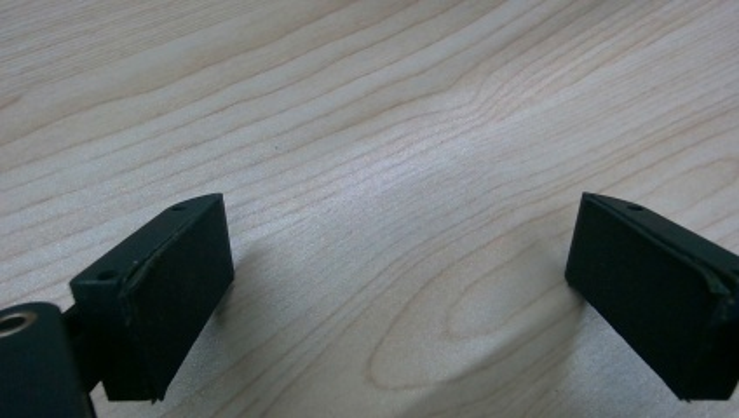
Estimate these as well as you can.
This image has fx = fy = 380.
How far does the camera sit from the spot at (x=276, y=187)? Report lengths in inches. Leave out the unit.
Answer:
5.8
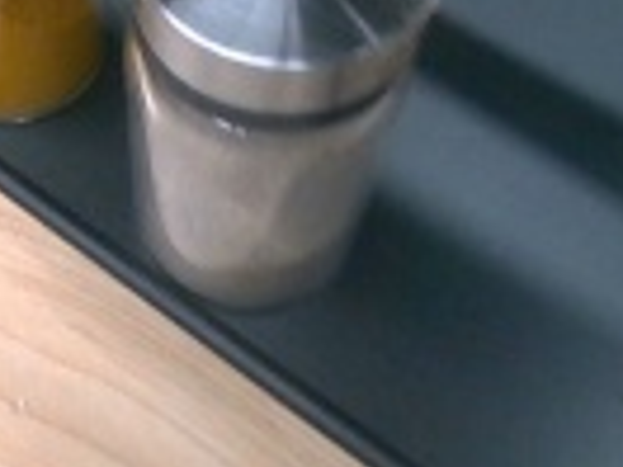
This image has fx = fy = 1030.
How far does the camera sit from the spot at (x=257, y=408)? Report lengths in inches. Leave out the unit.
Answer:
11.4
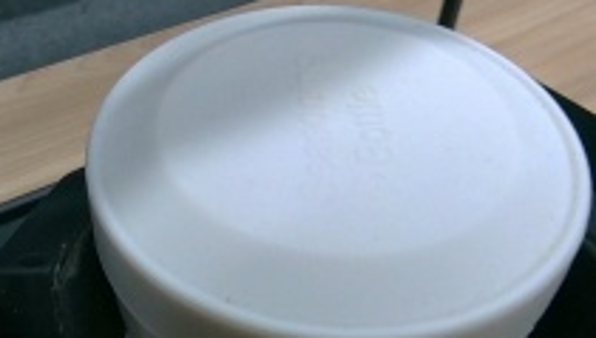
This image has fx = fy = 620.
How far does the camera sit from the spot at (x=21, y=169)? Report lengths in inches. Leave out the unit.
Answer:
12.3
